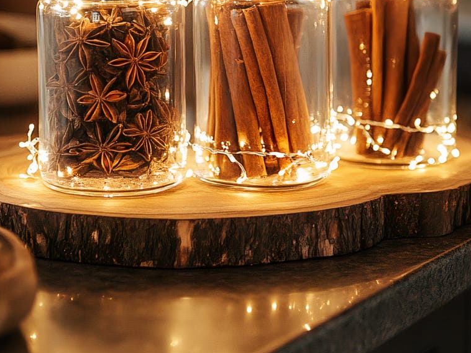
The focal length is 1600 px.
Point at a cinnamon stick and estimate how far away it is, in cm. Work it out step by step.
Position in the image: (221, 105)
Edge pixels: (210, 7), (228, 178)
Size in pixels = sqrt((228 - 210)^2 + (178 - 7)^2) = 172 px
Physical size ≈ 9.0 cm
Depth = focal length * physical size / size in pixels = 1600 * 9.0 / 172 = 83.7 cm
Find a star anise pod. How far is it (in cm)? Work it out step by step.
Position in the image: (137, 59)
Edge pixels: (112, 44), (157, 72)
Size in pixels = sqrt((157 - 112)^2 + (72 - 44)^2) = 53 px
Physical size ≈ 2.7 cm
Depth = focal length * physical size / size in pixels = 1600 * 2.7 / 53 = 81.5 cm
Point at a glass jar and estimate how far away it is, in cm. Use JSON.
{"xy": [110, 70], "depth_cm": 80.0}
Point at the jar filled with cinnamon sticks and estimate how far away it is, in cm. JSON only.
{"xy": [260, 63], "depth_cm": 82.0}
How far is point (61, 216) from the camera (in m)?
0.79
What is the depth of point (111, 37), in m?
0.80
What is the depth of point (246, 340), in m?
0.71
